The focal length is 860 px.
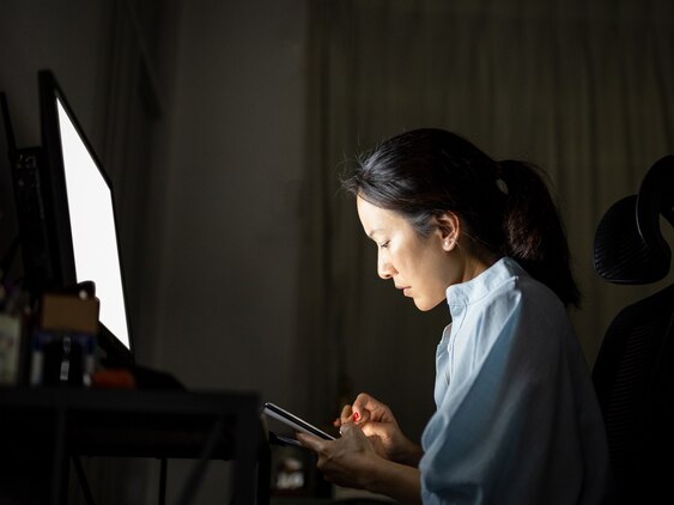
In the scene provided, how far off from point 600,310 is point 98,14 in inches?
78.3

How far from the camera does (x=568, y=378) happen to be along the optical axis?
3.78 feet

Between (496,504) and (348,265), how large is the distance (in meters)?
2.00

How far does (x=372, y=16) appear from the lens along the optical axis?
10.8 feet

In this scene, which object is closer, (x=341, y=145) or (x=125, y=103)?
(x=125, y=103)

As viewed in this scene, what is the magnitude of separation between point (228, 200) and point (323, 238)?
401 mm

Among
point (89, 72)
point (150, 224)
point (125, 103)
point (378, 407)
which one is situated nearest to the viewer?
point (378, 407)

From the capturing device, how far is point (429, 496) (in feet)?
3.60

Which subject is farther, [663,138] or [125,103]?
[663,138]

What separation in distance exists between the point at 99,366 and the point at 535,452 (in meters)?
0.55

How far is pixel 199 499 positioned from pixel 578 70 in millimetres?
2136

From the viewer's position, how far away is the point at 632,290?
10.3ft

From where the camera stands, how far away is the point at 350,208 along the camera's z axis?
310 cm

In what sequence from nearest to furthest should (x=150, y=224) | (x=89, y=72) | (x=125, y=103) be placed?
(x=89, y=72) < (x=125, y=103) < (x=150, y=224)

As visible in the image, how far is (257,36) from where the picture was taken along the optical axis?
11.0 ft

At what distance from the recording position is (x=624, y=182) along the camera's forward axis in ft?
10.5

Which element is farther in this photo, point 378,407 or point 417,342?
point 417,342

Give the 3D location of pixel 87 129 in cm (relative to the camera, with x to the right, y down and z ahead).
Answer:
(-58, -28, 199)

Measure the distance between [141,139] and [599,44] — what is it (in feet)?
5.91

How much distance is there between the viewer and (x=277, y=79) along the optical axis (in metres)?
3.29

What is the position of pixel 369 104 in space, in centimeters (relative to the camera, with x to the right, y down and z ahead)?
(12, -56, 322)

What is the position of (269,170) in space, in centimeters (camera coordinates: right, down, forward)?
(-25, -31, 320)

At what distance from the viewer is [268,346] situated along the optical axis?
3.08m
